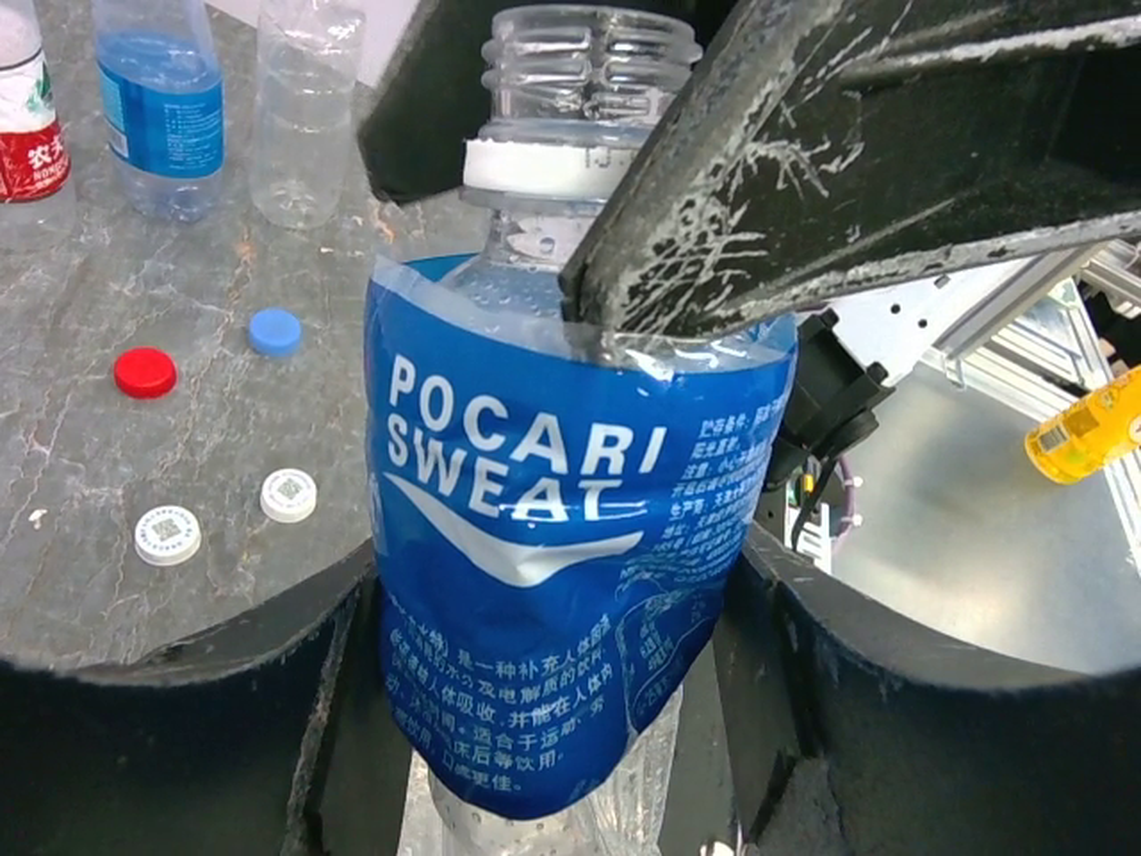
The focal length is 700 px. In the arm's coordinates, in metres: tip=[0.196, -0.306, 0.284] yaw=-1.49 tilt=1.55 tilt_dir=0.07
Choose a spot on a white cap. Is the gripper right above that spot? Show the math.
White cap: at (291, 489)
Going straight down, the gripper lands at: (573, 517)
Gap right in the picture ≈ -0.085 m
Gap up in the picture ≈ 0.145 m
Picture right, in the arm's axes = (cos(yaw), sin(yaw)) = (cos(-1.49), sin(-1.49)) = (0.081, -0.997)
Picture up, in the arm's axes = (-sin(yaw), cos(yaw)) = (0.997, 0.081)
Move = gap right × picture right + gap up × picture up = -0.085 × (0.081, -0.997) + 0.145 × (0.997, 0.081) = (0.138, 0.096) m
Goal = tip + move = (0.196, -0.306) + (0.138, 0.096) = (0.334, -0.210) m
Distance to move = √(0.138² + 0.096²) = 0.168 m
Lined up (within 0.02 m)? 0.168 ≥ 0.02, so no
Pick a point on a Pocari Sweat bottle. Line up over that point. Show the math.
Pocari Sweat bottle: at (564, 500)
Going straight down, the gripper lands at: (573, 517)
Gap right in the picture ≈ -0.022 m
Gap up in the picture ≈ -0.036 m (measured parallel to the ground, though from here the point appears above the landing spot)
Picture right, in the arm's axes = (cos(yaw), sin(yaw)) = (cos(-1.49), sin(-1.49)) = (0.081, -0.997)
Picture up, in the arm's axes = (-sin(yaw), cos(yaw)) = (0.997, 0.081)
Move = gap right × picture right + gap up × picture up = -0.022 × (0.081, -0.997) + (-0.036) × (0.997, 0.081) = (-0.038, 0.019) m
Goal = tip + move = (0.196, -0.306) + (-0.038, 0.019) = (0.158, -0.287) m
Distance to move = √((-0.038)² + 0.019²) = 0.042 m
Already lined up (within 0.02 m)? 0.042 ≥ 0.02, so no
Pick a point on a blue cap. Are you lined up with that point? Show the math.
Blue cap: at (275, 329)
Going straight down, the gripper lands at: (573, 517)
Gap right in the picture ≈ -0.123 m
Gap up in the picture ≈ 0.262 m
Picture right, in the arm's axes = (cos(yaw), sin(yaw)) = (cos(-1.49), sin(-1.49)) = (0.081, -0.997)
Picture up, in the arm's axes = (-sin(yaw), cos(yaw)) = (0.997, 0.081)
Move = gap right × picture right + gap up × picture up = -0.123 × (0.081, -0.997) + 0.262 × (0.997, 0.081) = (0.251, 0.144) m
Goal = tip + move = (0.196, -0.306) + (0.251, 0.144) = (0.447, -0.162) m
Distance to move = √(0.251² + 0.144²) = 0.289 m
Lined up (within 0.02 m)? 0.289 ≥ 0.02, so no
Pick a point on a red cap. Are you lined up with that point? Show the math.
Red cap: at (145, 370)
Going straight down, the gripper lands at: (573, 517)
Gap right in the picture ≈ -0.182 m
Gap up in the picture ≈ 0.204 m
Picture right, in the arm's axes = (cos(yaw), sin(yaw)) = (cos(-1.49), sin(-1.49)) = (0.081, -0.997)
Picture up, in the arm's axes = (-sin(yaw), cos(yaw)) = (0.997, 0.081)
Move = gap right × picture right + gap up × picture up = -0.182 × (0.081, -0.997) + 0.204 × (0.997, 0.081) = (0.189, 0.198) m
Goal = tip + move = (0.196, -0.306) + (0.189, 0.198) = (0.385, -0.108) m
Distance to move = √(0.189² + 0.198²) = 0.274 m
Lined up (within 0.02 m)? 0.274 ≥ 0.02, so no
